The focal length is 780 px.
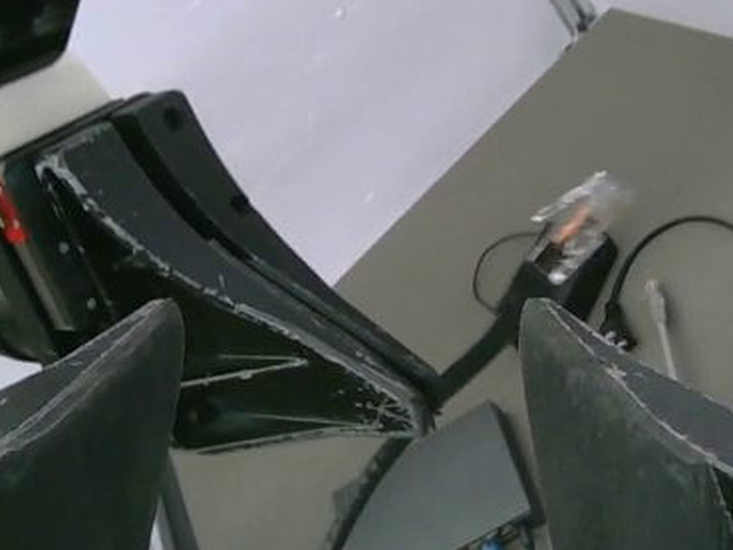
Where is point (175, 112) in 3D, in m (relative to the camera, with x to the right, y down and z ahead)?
(-0.057, -0.049, 0.230)

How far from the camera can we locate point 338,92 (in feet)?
2.793

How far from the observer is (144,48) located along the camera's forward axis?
2.473 feet

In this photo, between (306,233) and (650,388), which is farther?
(306,233)

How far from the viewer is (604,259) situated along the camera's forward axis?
64.3 centimetres

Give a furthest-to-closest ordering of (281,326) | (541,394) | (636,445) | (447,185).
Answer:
(447,185)
(281,326)
(541,394)
(636,445)

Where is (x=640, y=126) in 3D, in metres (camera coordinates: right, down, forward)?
(0.260, -0.141, 0.725)

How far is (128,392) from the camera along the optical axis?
0.111 metres

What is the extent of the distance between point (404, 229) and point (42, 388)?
2.515 feet

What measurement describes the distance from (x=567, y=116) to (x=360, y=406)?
0.649 metres

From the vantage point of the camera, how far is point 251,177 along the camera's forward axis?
2.830ft

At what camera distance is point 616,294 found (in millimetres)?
633

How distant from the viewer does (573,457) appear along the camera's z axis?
11.1cm

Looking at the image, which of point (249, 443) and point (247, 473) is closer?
point (249, 443)

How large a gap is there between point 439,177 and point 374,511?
396 mm

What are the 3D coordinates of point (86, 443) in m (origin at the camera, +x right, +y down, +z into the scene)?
(-0.034, 0.020, 0.095)

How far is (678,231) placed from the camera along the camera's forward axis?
0.631 m

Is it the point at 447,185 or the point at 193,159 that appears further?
the point at 447,185

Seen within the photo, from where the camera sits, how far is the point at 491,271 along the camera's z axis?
29.04 inches

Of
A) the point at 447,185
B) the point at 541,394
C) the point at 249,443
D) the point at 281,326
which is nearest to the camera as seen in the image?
the point at 541,394

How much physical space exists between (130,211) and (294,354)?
5.9 cm

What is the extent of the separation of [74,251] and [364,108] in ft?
2.259
